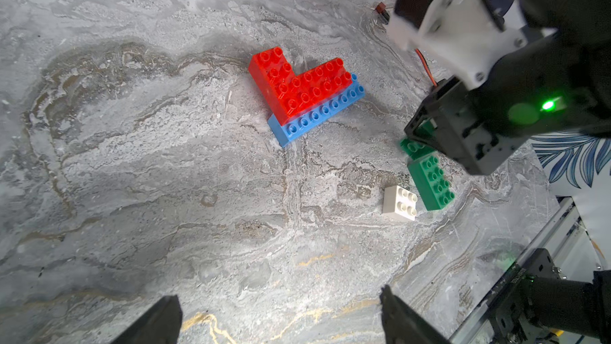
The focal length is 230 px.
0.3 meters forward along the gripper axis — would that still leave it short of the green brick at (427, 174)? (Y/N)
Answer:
N
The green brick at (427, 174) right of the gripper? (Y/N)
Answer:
Y
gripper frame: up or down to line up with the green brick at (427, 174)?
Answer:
down
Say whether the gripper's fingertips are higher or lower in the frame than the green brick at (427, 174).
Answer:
lower
